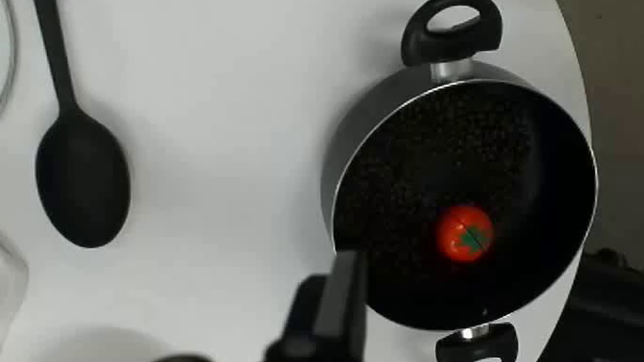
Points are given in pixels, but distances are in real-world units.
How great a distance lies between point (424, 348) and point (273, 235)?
0.741ft

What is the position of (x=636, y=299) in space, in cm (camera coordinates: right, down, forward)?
(68.1, 25.8, 141.7)

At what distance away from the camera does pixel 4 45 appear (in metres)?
0.589

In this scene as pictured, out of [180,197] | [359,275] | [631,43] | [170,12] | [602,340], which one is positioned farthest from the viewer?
[631,43]

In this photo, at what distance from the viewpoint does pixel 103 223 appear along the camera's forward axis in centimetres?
62.1

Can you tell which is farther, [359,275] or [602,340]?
[602,340]

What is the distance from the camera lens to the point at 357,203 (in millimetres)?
679

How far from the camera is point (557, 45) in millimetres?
649

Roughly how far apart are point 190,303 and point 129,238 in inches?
3.54

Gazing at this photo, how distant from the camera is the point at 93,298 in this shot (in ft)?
2.260

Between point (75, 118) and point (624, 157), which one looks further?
point (624, 157)

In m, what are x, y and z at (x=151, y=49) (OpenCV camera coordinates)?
(-0.140, -0.110, 0.607)

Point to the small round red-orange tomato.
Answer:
[464, 233]

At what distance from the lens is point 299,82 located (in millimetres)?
633

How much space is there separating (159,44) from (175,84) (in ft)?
0.116

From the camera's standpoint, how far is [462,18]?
2.022ft

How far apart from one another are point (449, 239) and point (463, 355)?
0.135 m

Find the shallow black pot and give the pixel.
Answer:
(561, 166)

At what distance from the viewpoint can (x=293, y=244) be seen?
2.278 feet

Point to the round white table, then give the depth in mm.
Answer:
(233, 39), 612 mm
